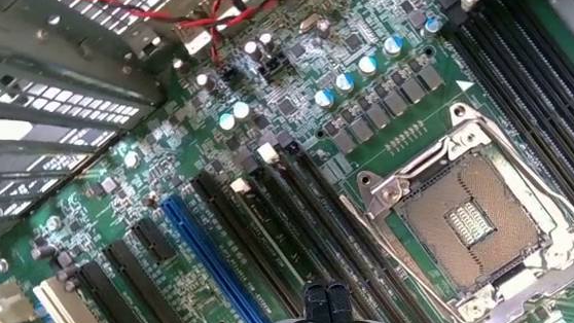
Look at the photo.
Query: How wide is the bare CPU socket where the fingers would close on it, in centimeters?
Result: 4.8 centimetres
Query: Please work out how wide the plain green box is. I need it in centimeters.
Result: Not in this picture
